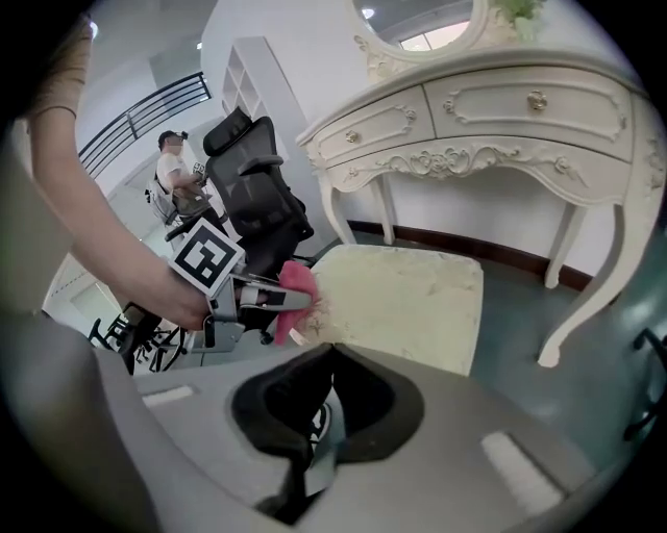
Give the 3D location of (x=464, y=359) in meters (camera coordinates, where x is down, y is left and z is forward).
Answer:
(0.109, -0.145, 0.129)

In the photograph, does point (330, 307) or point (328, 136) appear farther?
point (328, 136)

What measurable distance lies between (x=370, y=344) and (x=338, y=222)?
59.0cm

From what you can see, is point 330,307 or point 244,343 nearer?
point 330,307

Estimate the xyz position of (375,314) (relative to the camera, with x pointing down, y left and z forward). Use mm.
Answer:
(75, -58, 215)

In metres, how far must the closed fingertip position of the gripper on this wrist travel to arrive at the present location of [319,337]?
0.128

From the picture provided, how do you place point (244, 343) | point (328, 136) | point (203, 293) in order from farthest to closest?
point (244, 343) > point (328, 136) > point (203, 293)

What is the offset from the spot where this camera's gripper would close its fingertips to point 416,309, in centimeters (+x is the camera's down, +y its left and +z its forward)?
(1.1, -11.8, 8.9)

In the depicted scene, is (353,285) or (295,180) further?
(295,180)

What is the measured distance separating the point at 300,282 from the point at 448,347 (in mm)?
222

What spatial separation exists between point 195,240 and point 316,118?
1.276 metres

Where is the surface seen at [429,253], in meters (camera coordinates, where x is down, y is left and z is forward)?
(-0.017, -0.177, 0.267)

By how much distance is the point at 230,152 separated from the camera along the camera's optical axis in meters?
0.714

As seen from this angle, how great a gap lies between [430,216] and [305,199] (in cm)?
90.7

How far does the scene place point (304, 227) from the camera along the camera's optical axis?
69.6 centimetres

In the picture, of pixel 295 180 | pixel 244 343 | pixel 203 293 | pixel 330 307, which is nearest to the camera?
pixel 203 293

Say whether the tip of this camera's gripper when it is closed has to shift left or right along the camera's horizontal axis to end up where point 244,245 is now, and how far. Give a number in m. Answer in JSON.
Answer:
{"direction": "left", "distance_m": 0.489}

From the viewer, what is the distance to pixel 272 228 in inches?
32.19

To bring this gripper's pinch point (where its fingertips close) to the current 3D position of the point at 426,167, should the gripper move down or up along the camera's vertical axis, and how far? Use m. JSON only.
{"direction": "up", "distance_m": 0.274}

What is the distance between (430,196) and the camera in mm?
723

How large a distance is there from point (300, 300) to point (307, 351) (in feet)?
0.429

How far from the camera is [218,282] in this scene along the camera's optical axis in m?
0.143

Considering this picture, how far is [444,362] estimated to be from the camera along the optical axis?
0.440ft

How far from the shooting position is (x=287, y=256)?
56.9 centimetres

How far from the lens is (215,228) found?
0.147 metres

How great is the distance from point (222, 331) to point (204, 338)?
30 millimetres

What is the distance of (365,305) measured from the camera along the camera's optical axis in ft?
0.769
